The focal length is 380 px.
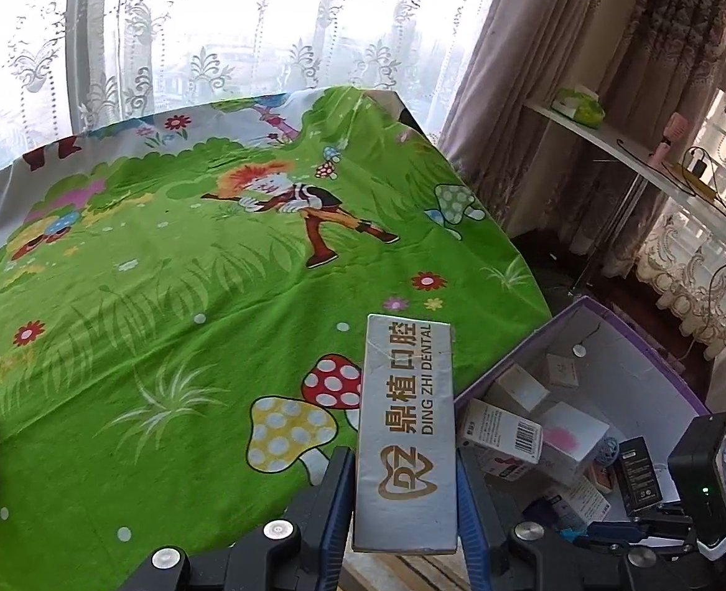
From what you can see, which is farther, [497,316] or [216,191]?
[216,191]

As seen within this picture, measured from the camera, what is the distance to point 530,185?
1340 mm

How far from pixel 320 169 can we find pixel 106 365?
388mm

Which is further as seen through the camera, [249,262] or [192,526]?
[249,262]

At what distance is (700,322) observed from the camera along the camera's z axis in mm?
1185

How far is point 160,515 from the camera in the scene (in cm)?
18.3

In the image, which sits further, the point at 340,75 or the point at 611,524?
the point at 340,75

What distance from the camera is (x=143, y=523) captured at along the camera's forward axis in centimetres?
17.7

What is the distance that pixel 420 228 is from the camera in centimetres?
43.0

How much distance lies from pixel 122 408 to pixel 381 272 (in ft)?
0.853

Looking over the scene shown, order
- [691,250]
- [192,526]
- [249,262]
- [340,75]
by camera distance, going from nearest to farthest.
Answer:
[192,526], [249,262], [340,75], [691,250]

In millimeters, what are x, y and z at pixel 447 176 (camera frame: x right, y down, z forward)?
(100, -148, 448)

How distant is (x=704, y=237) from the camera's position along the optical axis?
1.101 metres

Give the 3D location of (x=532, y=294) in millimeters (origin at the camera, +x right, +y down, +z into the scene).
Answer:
(181, -5, 386)

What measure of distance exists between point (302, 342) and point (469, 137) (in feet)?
2.846

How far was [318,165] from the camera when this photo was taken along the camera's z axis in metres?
0.537

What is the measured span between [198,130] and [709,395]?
1860mm

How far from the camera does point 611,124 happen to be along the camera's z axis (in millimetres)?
1197

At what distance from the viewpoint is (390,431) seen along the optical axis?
10.9 centimetres

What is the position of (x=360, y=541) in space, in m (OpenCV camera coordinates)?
(-0.002, 0.066, 0.089)

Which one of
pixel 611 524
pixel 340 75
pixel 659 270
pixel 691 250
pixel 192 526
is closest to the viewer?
pixel 192 526

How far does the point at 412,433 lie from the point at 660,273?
1800mm

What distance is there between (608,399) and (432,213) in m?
0.323
